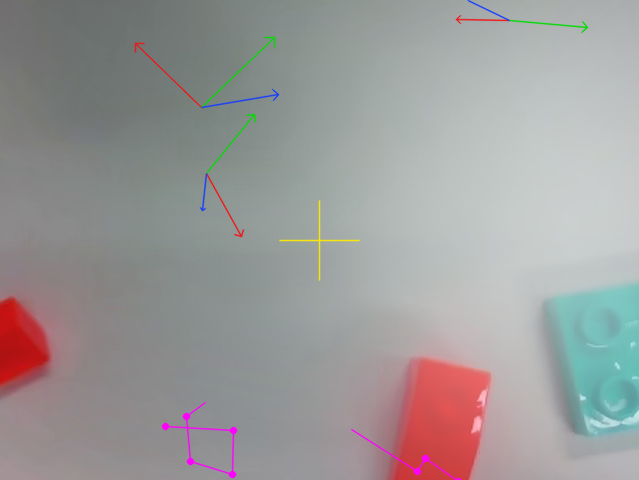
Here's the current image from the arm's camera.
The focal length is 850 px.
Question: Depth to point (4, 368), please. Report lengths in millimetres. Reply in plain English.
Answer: Point (4, 368) sits about 195 mm away.

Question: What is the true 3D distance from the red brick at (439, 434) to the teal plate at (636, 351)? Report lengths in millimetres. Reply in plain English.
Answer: Roughly 49 mm.

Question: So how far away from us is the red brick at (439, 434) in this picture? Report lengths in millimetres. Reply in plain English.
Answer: The red brick at (439, 434) sits about 185 mm away.

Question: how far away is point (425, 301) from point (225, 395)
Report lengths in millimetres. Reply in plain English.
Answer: Roughly 52 mm in a straight line.

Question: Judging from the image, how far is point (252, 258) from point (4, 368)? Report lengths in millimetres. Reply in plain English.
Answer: Best guess: 63 mm.

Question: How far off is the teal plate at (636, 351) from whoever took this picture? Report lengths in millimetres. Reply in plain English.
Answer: Depth: 196 mm.

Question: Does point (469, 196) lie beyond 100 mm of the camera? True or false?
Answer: True.

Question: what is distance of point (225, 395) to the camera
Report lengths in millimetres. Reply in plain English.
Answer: Looks like 202 mm.

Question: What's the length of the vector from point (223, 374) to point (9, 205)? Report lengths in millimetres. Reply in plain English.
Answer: Roughly 68 mm in a straight line.

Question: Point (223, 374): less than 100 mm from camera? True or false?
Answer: False.

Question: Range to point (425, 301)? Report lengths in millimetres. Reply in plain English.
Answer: The camera is 205 mm from point (425, 301).

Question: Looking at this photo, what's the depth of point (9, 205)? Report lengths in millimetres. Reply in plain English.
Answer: Depth: 208 mm.

